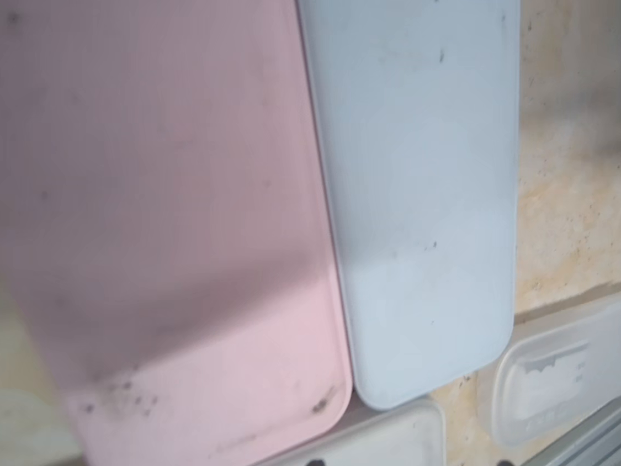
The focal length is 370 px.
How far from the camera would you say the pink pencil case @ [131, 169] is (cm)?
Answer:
Looks like 11.2 centimeters.
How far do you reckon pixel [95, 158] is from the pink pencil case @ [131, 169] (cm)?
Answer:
Looks like 0.8 centimeters.
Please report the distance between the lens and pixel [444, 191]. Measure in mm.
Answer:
Roughly 140 millimeters from the viewpoint.
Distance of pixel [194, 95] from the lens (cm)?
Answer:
That's 11.2 centimeters.
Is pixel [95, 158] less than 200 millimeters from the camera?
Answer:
yes
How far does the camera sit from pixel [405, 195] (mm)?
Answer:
Its depth is about 136 millimeters.
